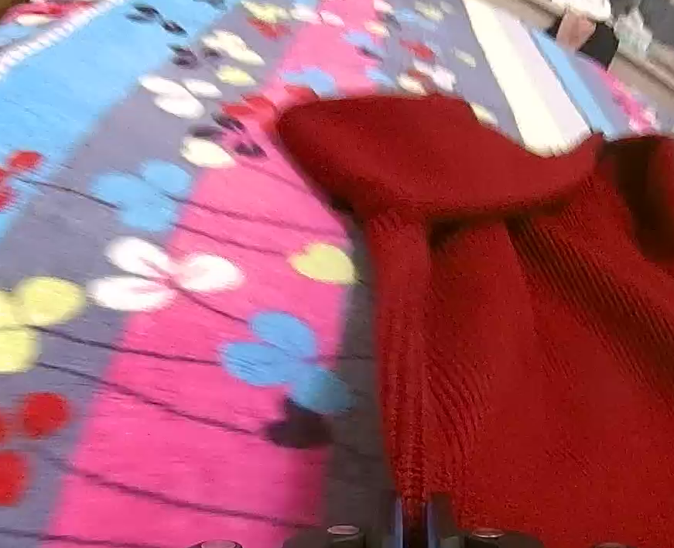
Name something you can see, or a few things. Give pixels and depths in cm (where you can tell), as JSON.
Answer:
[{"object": "flowery bed", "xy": [124, 327], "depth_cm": 27.8}, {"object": "flowered blanket", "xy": [70, 281], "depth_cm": 28.6}, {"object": "little dark red knit sweater", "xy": [549, 343]}]

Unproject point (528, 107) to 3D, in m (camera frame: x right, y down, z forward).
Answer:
(0.290, -0.269, 0.846)

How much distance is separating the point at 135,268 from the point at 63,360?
7.5cm

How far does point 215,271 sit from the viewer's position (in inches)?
13.13

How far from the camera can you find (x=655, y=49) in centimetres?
191.1

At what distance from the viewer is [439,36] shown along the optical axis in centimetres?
93.6

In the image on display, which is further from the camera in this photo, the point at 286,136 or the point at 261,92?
the point at 261,92

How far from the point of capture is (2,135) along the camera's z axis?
34.9cm

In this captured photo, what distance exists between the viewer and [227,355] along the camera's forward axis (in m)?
0.29

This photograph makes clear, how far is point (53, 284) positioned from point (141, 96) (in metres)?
0.23

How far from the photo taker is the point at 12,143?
1.140 ft

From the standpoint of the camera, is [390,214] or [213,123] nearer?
[390,214]

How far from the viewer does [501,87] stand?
858 millimetres

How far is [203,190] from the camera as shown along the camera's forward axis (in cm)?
38.5

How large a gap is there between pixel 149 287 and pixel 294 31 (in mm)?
504

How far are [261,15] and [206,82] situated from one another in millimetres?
245

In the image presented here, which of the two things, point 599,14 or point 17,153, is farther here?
point 599,14

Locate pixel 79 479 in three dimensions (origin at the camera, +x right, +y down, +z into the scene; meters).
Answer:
(-0.110, 0.080, 0.212)
